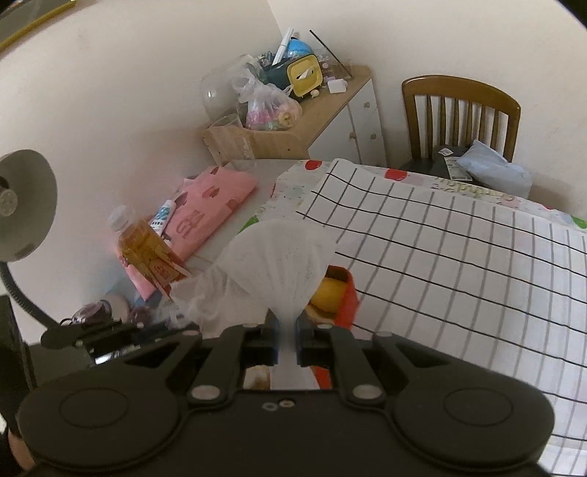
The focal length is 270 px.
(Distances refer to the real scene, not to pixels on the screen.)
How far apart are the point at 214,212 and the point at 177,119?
0.36 m

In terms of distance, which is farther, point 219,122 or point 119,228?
point 219,122

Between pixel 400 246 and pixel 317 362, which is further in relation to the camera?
pixel 400 246

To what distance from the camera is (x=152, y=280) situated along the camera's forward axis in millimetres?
417

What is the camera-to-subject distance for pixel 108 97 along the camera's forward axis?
48.7 cm

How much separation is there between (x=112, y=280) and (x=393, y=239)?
2.046 feet

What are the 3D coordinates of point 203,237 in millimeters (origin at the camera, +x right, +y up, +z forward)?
(-167, 25, 529)

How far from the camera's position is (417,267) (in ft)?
1.13

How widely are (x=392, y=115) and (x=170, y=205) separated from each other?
921mm

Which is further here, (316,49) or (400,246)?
(316,49)

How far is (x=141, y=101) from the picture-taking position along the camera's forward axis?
0.57 m

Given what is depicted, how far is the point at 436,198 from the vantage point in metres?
0.41

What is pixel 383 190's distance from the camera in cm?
45.7

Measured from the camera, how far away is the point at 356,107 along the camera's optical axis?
2.612 ft

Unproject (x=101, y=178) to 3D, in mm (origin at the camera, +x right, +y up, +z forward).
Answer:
(-458, 176, 545)

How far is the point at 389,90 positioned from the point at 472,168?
1.548 feet

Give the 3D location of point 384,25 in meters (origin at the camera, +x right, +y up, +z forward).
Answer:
(0.347, 0.803, 0.682)

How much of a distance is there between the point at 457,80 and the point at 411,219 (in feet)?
2.22

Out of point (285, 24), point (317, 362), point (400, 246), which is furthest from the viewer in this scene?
point (285, 24)

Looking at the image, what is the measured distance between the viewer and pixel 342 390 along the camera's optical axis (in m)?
0.06

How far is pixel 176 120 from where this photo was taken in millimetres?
671

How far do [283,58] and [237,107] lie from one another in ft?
1.22

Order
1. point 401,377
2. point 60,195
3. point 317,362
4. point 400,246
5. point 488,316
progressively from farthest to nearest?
point 60,195 → point 400,246 → point 488,316 → point 317,362 → point 401,377
